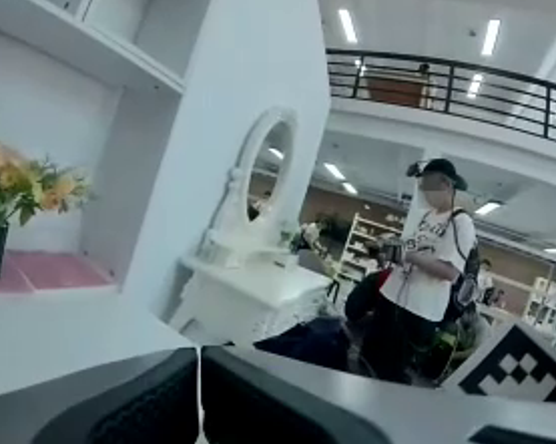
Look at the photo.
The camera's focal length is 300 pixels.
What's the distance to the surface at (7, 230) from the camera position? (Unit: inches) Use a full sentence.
Relative to the camera, the surface at (7, 230) sits at a depth of 15.8 in.
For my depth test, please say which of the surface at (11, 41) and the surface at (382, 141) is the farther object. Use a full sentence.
Comparing the surface at (11, 41) with the surface at (382, 141), the object at greater depth is the surface at (382, 141).
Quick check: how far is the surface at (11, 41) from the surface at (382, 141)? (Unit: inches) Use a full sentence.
The straight-line distance between the surface at (11, 41) and the surface at (382, 141) is 171.1 in.
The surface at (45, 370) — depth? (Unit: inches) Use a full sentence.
The photo places the surface at (45, 370) at a depth of 12.3 in.
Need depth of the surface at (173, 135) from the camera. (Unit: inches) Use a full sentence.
The surface at (173, 135) lies at roughly 25.6 in from the camera.
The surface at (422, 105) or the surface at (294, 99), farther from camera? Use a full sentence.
Looking at the surface at (422, 105) and the surface at (294, 99), the one further back is the surface at (422, 105).
